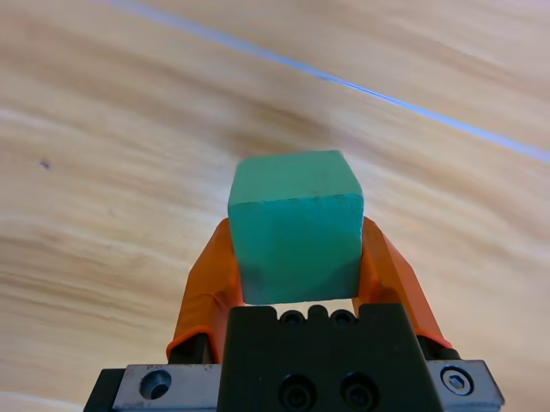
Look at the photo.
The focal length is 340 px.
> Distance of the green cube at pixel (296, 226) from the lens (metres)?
roughly 0.100 m
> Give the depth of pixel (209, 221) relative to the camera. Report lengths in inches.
roughly 7.7 in
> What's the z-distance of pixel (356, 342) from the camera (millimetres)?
roughly 69 mm
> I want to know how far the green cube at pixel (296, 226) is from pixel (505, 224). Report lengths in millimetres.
roughly 166 mm
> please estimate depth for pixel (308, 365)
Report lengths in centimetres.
roughly 6.6 cm
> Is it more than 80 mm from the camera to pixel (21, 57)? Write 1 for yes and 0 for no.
1
